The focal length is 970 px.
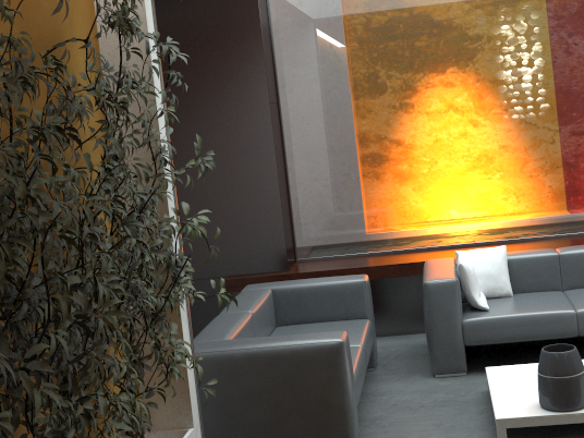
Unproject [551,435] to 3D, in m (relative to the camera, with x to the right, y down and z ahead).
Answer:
(1.40, 1.16, 5.27)

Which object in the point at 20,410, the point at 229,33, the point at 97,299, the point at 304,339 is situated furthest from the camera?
the point at 229,33

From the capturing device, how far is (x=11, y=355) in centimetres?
293

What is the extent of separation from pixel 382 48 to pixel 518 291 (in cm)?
238

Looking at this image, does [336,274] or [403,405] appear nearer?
[403,405]

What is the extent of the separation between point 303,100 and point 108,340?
5423mm

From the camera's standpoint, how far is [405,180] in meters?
8.20

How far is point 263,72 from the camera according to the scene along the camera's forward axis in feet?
25.5

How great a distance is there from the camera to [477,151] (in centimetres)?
809

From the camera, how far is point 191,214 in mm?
8012

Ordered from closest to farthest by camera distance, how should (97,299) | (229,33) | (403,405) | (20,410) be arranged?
(20,410)
(97,299)
(403,405)
(229,33)

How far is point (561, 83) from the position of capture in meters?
7.91

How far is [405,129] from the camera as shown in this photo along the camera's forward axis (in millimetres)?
8149

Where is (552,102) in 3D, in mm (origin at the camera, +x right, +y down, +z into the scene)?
(2181, -966, 7947)

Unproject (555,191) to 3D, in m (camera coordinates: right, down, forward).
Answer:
(2.21, -0.23, 8.03)

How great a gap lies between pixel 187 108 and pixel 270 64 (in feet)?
2.60

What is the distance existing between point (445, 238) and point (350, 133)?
1.20 metres

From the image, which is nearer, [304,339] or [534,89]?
[304,339]

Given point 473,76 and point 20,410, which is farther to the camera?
point 473,76

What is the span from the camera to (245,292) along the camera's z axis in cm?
686

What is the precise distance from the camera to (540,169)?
26.3ft

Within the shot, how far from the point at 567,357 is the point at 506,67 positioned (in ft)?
11.4

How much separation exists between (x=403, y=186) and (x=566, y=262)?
169 centimetres
